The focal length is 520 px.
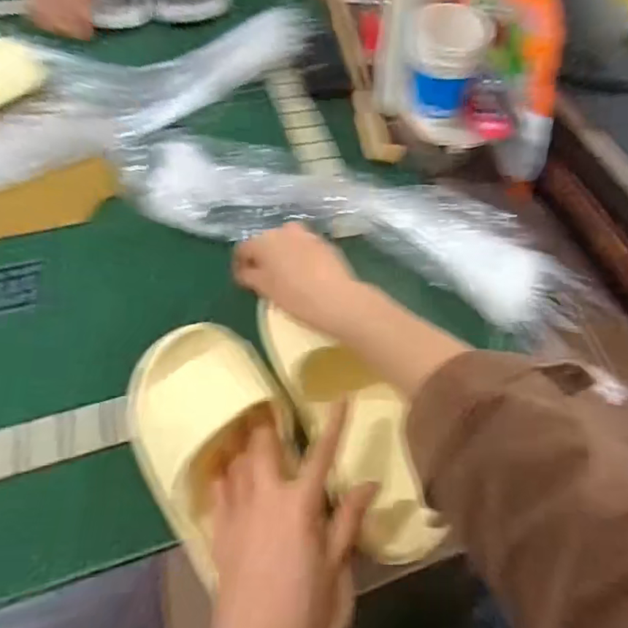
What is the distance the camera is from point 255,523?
0.332 meters

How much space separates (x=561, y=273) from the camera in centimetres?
48.5

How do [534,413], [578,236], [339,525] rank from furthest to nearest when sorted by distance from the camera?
1. [578,236]
2. [339,525]
3. [534,413]

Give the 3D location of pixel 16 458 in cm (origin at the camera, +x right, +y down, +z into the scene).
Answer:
(-22.3, 10.8, 42.3)

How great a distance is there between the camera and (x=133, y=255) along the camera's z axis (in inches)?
21.66

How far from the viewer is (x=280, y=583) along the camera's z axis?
302 mm

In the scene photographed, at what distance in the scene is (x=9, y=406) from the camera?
48.2 cm

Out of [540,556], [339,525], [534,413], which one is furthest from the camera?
[339,525]

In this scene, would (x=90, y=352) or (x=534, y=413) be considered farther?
(x=90, y=352)

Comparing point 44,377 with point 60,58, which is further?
point 60,58

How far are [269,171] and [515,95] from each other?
0.864 ft

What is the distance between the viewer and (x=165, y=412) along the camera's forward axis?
407 millimetres

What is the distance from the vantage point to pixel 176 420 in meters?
0.406

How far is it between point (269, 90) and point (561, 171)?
381mm

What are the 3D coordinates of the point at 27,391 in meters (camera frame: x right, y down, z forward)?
(-0.253, 0.067, 0.494)

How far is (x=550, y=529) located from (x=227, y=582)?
18.6 cm

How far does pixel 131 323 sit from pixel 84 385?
0.071 metres

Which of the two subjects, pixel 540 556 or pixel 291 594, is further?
pixel 291 594

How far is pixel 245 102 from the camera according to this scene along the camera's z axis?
0.653 meters

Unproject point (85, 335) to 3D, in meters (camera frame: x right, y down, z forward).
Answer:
(-0.220, 0.019, 0.530)

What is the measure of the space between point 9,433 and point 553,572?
0.400 meters

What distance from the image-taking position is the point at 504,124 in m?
0.511

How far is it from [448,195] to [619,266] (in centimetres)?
19.0
